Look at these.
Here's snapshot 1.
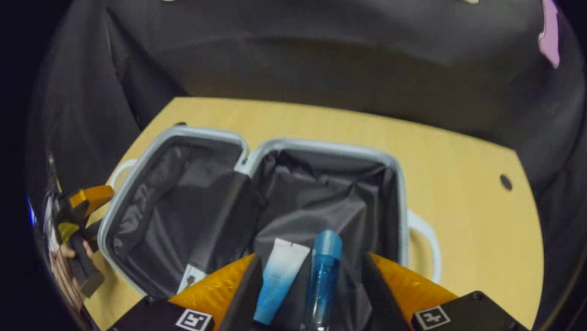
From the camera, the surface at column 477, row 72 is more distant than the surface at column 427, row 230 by 9.6 cm.
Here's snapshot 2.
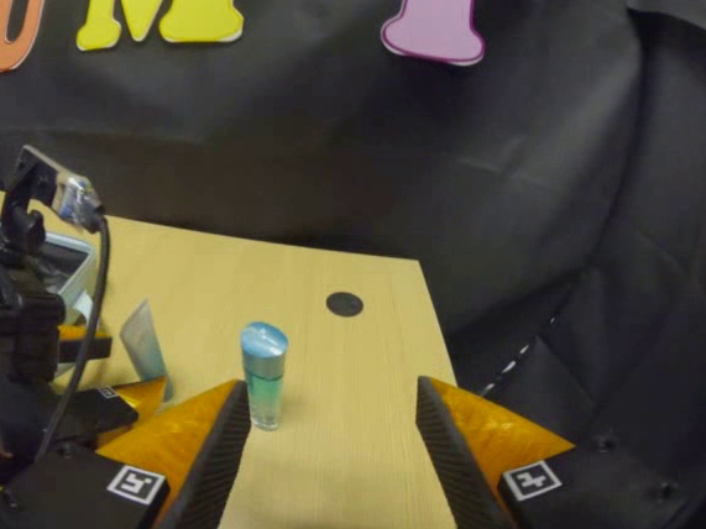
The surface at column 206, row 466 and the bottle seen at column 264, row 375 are 22.7 cm apart.
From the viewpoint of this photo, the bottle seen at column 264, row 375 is 31.0 cm away.
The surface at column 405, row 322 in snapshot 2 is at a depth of 61.4 cm.
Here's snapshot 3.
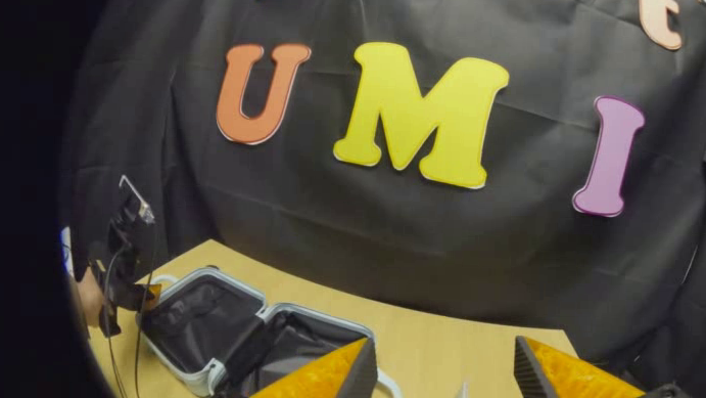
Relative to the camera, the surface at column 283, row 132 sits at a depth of 90.7 cm.
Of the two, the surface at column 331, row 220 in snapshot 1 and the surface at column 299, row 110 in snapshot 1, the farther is the surface at column 299, row 110 in snapshot 1.
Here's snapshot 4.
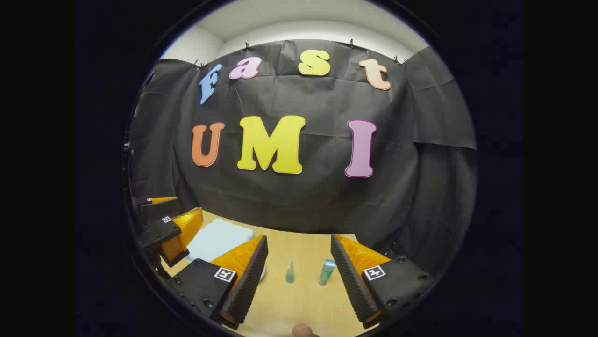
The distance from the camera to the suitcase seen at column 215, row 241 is 61.4 cm.
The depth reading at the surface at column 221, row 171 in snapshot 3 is 100.7 cm.
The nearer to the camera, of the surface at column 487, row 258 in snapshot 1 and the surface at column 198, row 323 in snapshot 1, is the surface at column 198, row 323 in snapshot 1.
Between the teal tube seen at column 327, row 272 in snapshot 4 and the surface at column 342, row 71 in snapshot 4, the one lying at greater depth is the surface at column 342, row 71 in snapshot 4.
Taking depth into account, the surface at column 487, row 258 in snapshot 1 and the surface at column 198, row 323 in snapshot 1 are 46.1 cm apart.
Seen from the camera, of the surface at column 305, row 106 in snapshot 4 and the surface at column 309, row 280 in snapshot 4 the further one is the surface at column 305, row 106 in snapshot 4.
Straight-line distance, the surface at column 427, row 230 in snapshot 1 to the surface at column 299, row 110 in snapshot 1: 41.6 cm.
